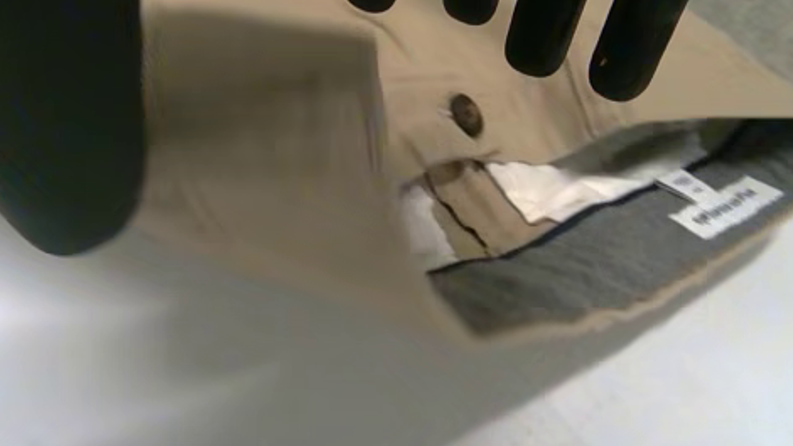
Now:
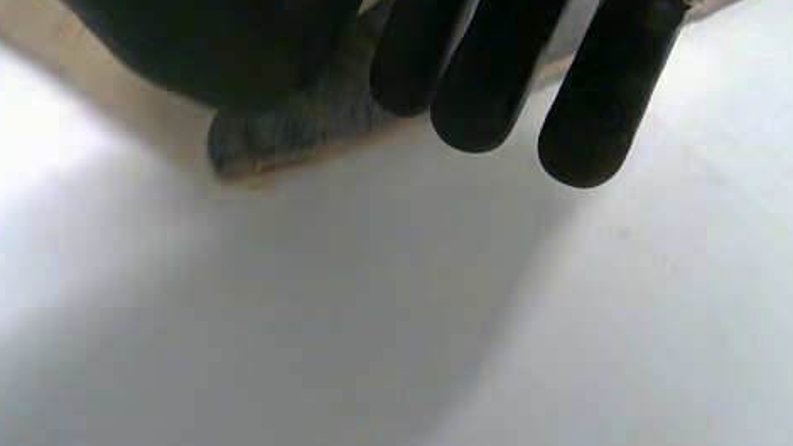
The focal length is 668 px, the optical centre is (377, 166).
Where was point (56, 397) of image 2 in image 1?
out of view
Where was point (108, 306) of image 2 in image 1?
out of view
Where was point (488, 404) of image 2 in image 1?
out of view
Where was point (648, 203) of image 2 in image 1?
out of view
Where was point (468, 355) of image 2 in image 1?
out of view
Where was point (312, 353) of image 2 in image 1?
out of view
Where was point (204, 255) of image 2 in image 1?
out of view
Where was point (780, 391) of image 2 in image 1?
out of view
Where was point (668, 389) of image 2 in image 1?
out of view
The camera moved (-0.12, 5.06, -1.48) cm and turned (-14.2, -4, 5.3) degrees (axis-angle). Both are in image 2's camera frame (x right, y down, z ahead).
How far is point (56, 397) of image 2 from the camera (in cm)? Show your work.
Match in image 1: out of view, so can't triangulate
Estimated depth ≈ 11.0 cm
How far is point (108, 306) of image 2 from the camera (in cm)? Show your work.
Match in image 1: out of view, so can't triangulate
Estimated depth ≈ 12.1 cm
